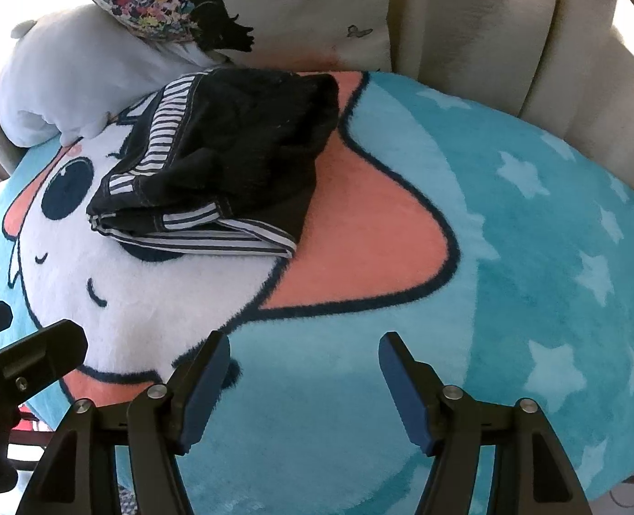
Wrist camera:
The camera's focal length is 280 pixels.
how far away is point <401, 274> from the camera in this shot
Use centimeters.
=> ~16.2 centimeters
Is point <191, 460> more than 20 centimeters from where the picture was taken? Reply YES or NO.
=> NO
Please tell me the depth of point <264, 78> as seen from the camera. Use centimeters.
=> ~16.0 centimeters
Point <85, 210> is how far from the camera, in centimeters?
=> ~19.4 centimeters
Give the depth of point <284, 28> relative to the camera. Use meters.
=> ~0.184 meters
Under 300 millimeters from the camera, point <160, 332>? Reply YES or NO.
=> YES
